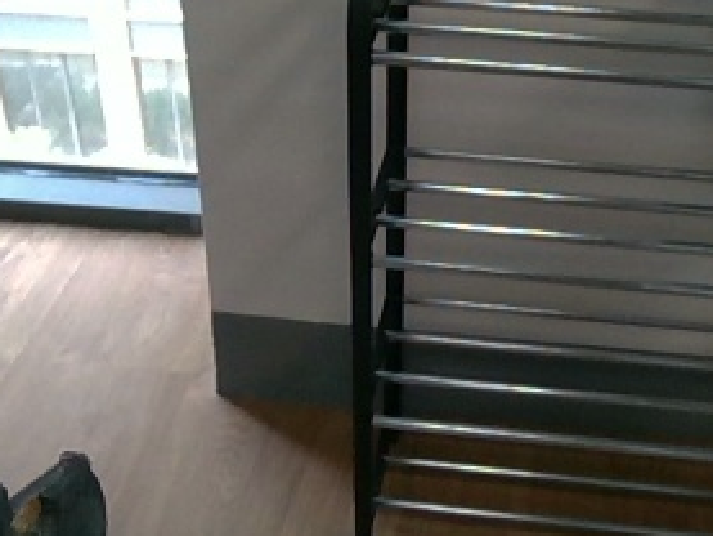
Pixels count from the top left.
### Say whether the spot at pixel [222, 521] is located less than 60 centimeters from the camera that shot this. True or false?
False

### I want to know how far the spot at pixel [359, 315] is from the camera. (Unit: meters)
I'd estimate 0.795 meters.

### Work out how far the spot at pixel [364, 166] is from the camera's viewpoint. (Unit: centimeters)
Maybe 68.8 centimeters.

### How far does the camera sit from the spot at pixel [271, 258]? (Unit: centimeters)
The depth is 102.2 centimeters.

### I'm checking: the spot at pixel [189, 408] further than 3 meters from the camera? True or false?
False

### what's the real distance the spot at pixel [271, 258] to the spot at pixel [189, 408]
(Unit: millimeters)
About 197 millimeters apart.

